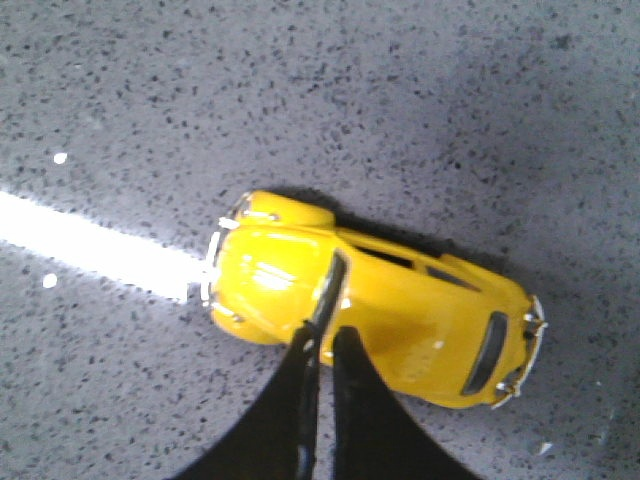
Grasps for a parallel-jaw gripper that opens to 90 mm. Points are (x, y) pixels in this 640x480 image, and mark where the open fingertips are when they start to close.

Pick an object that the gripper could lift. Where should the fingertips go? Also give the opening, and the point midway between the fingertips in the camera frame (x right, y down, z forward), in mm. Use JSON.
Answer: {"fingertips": [[347, 379], [398, 208]], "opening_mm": 60, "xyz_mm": [17, 22, 165]}

